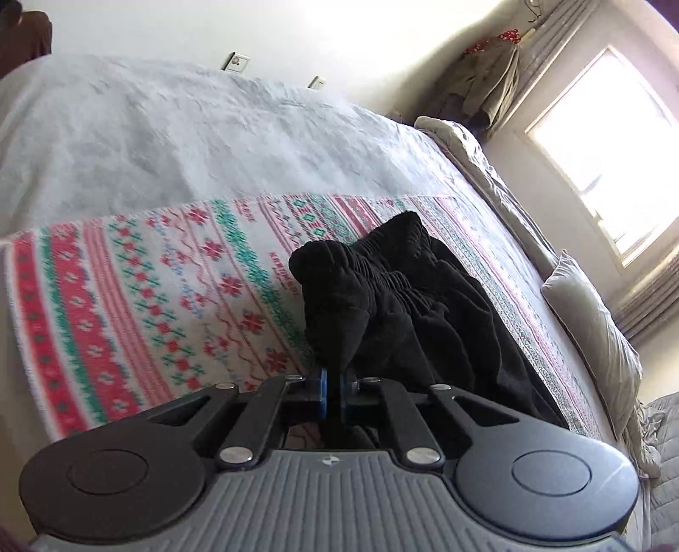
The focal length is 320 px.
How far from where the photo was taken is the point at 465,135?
1.26m

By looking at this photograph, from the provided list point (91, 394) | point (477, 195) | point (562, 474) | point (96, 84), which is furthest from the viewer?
point (477, 195)

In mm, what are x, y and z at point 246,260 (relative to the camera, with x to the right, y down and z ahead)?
(-68, -25, 257)

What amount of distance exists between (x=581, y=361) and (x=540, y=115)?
2123 millimetres

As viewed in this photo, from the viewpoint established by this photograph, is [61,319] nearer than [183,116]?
Yes

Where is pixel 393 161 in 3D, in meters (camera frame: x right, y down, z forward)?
(0.142, -0.281, 0.639)

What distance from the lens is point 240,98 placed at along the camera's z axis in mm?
432

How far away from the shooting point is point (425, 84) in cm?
182.0

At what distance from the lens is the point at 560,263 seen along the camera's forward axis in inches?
39.11

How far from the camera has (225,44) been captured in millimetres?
844

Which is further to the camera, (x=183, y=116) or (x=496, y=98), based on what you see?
(x=496, y=98)

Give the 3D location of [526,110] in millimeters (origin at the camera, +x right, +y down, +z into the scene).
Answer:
(1592, -1445, 1864)

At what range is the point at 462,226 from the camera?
674 millimetres

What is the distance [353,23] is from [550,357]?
1500mm

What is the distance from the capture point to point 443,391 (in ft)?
0.29

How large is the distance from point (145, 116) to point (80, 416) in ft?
1.05

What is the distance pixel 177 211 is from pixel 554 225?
2.66 m

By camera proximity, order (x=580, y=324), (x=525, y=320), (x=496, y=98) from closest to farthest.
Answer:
(x=525, y=320) → (x=580, y=324) → (x=496, y=98)

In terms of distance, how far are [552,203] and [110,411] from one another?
2.76m

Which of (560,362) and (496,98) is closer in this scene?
(560,362)

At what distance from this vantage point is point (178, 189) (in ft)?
0.82

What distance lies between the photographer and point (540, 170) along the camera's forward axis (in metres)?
1.97

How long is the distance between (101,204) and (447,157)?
120.4 centimetres
